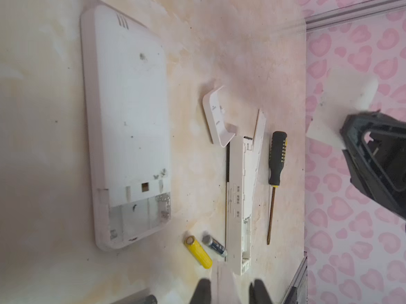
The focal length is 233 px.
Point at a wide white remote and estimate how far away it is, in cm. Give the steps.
Location: (125, 124)
Endpoints: (87, 127), (168, 122)
Size in the image = √((168 - 87)² + (127 - 122)²) = 81 px
Real size ≈ 4.9 cm
Distance from the camera = focal length × real size / size in the image = 233 × 4.9 / 81 = 14.1 cm
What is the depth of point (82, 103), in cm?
12.8
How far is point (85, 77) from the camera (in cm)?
12.7
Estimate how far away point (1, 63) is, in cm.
9.9
